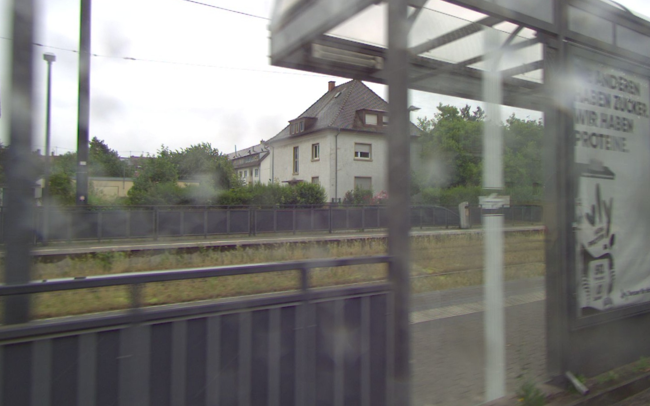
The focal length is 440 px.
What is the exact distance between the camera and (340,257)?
1031 cm

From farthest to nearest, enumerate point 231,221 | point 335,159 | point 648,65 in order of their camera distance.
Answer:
point 335,159
point 231,221
point 648,65

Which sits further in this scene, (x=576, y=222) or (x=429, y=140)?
(x=429, y=140)

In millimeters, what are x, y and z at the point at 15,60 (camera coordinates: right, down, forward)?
(-1041, -461, 1407)

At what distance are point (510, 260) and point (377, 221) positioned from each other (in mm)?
6684

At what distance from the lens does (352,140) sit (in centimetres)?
3802

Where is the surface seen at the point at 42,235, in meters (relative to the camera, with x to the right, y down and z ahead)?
(-6.87, 0.76, 10.38)

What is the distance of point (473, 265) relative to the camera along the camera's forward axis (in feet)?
30.3

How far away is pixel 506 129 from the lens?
34.9 meters

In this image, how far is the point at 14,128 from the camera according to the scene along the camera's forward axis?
1443 millimetres

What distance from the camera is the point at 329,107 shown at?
3999 centimetres

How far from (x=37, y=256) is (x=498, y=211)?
18.0m

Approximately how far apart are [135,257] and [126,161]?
150ft

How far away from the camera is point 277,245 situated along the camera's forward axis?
1141 cm

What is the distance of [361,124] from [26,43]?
3747 centimetres

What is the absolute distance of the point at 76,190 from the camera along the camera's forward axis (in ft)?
52.8

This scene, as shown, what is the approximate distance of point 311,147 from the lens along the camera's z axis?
129ft

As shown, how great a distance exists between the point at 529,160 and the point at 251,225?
26.6 metres

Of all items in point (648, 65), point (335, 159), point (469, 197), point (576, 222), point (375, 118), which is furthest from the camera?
point (375, 118)

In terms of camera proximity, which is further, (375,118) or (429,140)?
(375,118)

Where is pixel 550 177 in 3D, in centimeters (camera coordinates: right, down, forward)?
(152, -16, 303)

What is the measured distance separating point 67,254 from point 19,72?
28.0 ft

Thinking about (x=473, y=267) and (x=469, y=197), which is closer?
(x=473, y=267)
